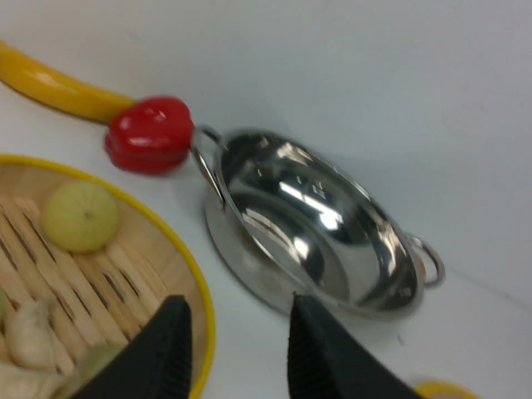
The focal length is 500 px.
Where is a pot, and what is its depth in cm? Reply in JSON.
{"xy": [308, 239], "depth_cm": 60.1}
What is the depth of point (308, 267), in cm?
56.6
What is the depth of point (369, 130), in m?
0.61
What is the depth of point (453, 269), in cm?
80.4
